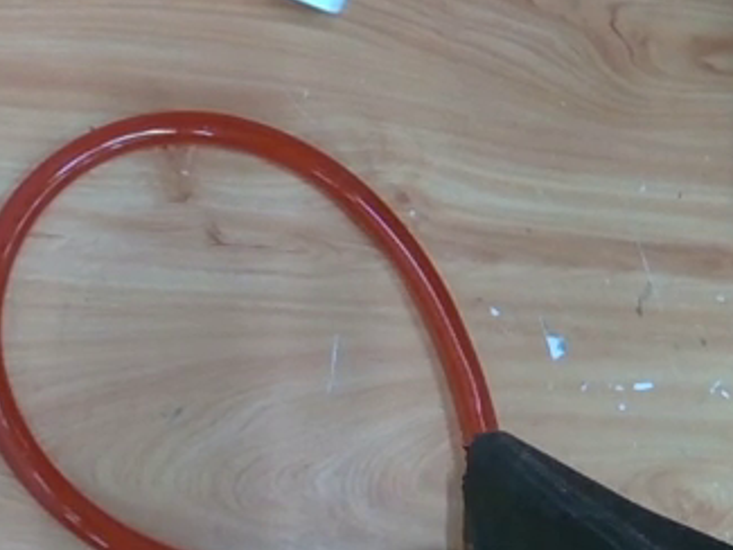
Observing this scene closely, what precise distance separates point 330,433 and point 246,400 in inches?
1.36

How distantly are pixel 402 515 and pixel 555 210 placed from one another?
0.141 metres

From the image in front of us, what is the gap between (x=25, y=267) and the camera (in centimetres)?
33.9

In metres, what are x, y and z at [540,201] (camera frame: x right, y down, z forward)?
(0.068, -0.029, 0.419)

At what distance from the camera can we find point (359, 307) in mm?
382

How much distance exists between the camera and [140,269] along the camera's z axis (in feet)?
1.161

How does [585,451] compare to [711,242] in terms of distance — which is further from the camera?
[711,242]

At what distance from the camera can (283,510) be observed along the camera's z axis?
357 mm

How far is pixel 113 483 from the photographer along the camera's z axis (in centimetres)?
33.6

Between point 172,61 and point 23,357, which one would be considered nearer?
point 23,357

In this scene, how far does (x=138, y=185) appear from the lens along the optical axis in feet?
1.179

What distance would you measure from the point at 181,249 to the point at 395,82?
0.114 metres

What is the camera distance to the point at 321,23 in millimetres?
399

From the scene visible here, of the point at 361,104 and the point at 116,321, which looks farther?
the point at 361,104

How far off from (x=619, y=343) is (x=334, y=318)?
4.77 inches

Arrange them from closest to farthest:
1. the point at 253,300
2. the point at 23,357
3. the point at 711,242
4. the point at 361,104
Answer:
the point at 23,357 < the point at 253,300 < the point at 361,104 < the point at 711,242

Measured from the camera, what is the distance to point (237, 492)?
0.352m

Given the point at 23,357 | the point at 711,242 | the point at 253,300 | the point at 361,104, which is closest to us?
the point at 23,357

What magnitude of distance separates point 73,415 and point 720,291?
275 mm

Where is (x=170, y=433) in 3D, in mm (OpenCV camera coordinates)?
(-72, 58, 347)

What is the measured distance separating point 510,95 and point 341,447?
0.163 meters

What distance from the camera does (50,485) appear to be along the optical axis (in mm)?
319

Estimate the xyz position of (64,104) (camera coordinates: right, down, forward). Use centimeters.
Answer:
(-11.4, -6.4, 35.5)
